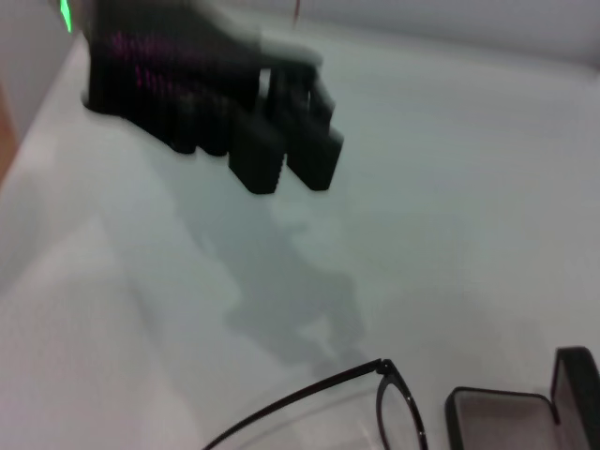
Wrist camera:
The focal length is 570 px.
Between the case at (497,412) and pixel (578,137), which is at greater depth?
pixel (578,137)

From where this photo was taken, how far away is pixel (70,179) (centimeters)? Round it. Digits only.
42

Can you tell how far pixel (399,279) is from the camera (centimeters)? Round it. Digits only.
42

Guess how far pixel (1,105) is from the lens. Answer in centimeters. Round it. Digits only.
52

Compute the depth of pixel (217,394) in camera coordinates. Answer in centimeters. Round it. Digits only.
34

How far off is pixel (268,397) from whoever took this picture (centimeters)? Round it. Digits only.
34

